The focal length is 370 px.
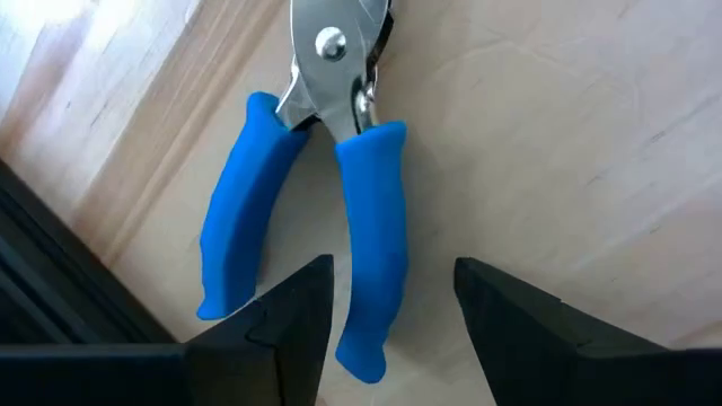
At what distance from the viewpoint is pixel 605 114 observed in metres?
0.075

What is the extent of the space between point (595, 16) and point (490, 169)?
0.118 feet

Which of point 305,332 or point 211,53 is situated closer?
point 305,332

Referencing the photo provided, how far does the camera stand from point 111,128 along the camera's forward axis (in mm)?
112

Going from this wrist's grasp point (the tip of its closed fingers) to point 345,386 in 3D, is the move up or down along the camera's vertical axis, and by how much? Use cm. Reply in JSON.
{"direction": "down", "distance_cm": 3.3}

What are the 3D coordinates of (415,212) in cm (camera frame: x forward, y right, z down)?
(9.0, 1.3, 0.2)

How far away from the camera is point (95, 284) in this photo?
0.396 feet

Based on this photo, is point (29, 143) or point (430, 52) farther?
point (29, 143)

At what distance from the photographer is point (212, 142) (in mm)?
103

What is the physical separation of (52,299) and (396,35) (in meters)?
0.138

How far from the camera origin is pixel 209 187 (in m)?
0.106

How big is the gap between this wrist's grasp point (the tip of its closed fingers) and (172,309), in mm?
75

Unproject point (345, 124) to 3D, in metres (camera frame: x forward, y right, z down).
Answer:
(0.074, -0.004, -0.016)

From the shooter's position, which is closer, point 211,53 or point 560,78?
point 560,78

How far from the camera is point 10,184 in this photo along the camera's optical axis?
127 mm

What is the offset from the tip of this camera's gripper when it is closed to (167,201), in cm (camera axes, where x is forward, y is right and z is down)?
(0.2, -7.0, -2.1)

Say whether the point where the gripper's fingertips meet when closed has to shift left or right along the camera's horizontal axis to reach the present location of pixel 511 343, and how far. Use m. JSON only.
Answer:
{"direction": "right", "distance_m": 0.021}

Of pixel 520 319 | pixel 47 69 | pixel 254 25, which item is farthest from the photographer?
pixel 47 69

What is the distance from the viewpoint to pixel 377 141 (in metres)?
0.071

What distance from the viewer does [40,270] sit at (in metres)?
0.122

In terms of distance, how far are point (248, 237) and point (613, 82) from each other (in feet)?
0.281

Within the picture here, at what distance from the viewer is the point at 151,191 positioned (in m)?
0.112

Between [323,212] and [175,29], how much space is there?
6.4 cm

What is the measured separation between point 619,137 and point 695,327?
0.045m

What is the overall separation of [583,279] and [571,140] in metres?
0.032

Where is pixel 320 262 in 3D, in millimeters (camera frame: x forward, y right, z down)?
(98, -12, 15)

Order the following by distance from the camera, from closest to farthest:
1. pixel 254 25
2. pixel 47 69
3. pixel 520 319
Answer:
1. pixel 520 319
2. pixel 254 25
3. pixel 47 69
